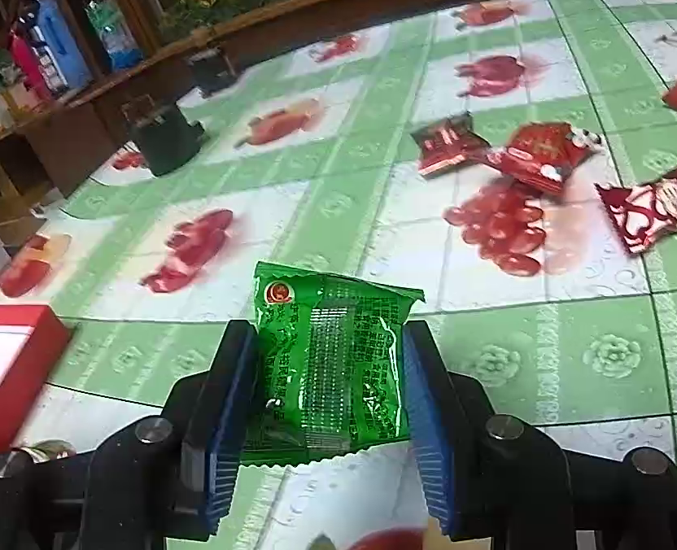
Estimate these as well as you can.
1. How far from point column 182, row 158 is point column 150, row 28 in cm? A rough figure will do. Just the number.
117
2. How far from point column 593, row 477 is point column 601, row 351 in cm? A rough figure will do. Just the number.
12
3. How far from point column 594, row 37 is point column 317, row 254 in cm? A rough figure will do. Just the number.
33
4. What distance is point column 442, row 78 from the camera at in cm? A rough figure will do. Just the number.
42
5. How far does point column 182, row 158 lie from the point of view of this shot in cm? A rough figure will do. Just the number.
47
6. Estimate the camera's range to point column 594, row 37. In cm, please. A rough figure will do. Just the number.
38
